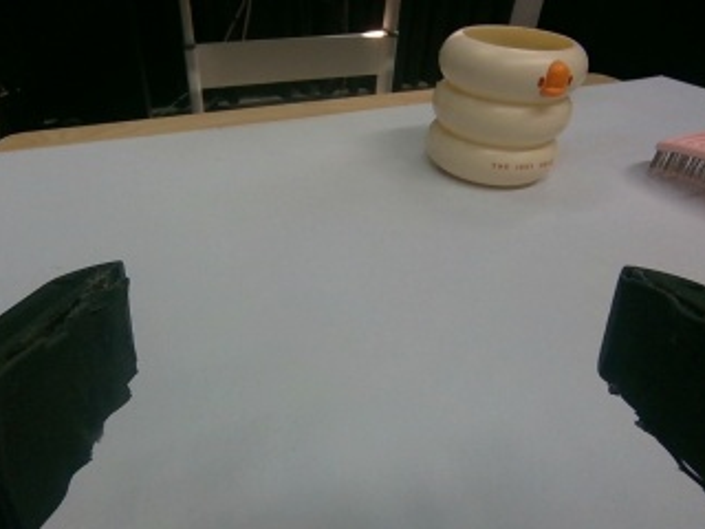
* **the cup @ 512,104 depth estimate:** 336 millimetres
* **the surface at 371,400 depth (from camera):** 210 millimetres
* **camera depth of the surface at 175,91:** 1748 millimetres
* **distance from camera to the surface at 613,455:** 199 millimetres
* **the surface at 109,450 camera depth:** 180 millimetres
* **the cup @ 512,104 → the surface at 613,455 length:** 232 millimetres
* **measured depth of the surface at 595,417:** 213 millimetres
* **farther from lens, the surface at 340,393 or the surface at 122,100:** the surface at 122,100
